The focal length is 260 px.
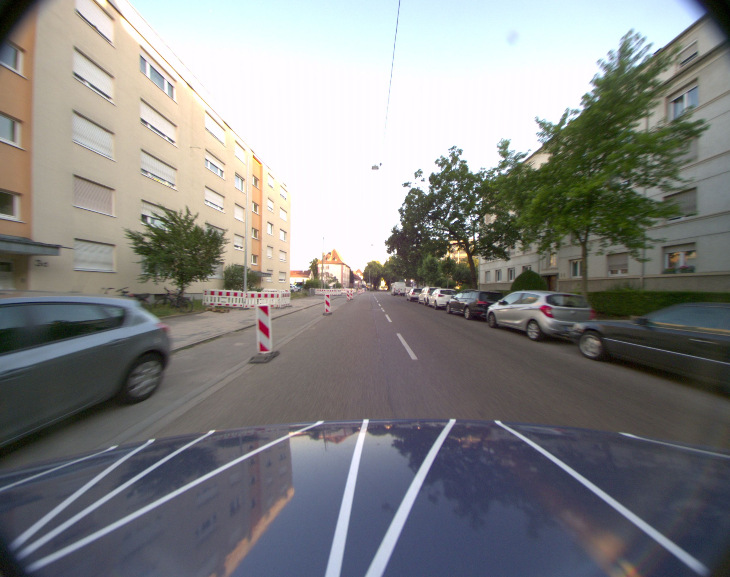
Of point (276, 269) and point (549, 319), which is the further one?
point (276, 269)

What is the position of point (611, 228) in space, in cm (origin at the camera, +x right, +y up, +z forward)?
(1148, 295, 1201)

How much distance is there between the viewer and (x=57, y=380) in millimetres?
2516

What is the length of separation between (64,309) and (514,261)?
3595cm

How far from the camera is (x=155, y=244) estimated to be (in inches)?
474

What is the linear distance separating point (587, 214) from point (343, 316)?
12.2 metres

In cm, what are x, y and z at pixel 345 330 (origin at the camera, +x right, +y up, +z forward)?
(-82, -152, 1010)

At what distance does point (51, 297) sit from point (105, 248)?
3.08 meters

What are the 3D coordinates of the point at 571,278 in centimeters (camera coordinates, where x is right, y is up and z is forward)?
(1821, 116, 2275)

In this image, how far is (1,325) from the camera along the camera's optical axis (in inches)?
90.6

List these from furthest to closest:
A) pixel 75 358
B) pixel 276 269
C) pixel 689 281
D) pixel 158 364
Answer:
pixel 276 269
pixel 689 281
pixel 158 364
pixel 75 358

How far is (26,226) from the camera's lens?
9.75m

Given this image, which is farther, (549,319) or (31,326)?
(549,319)

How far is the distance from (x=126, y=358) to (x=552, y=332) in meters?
8.82

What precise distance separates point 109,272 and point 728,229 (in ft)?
101

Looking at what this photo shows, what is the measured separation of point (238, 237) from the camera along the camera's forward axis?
23.7 meters

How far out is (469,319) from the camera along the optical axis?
11.9 metres

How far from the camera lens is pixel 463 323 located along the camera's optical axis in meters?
11.6

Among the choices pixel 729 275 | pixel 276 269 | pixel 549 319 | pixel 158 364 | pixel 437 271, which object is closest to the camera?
pixel 158 364

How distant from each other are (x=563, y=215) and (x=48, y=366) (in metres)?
14.9

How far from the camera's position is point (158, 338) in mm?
3831

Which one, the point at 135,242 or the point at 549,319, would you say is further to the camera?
the point at 135,242

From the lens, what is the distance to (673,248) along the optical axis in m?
15.1
